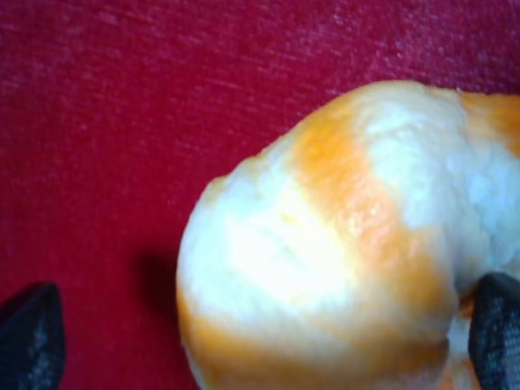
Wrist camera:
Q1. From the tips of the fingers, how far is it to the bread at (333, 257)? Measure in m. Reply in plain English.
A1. approx 0.030 meters

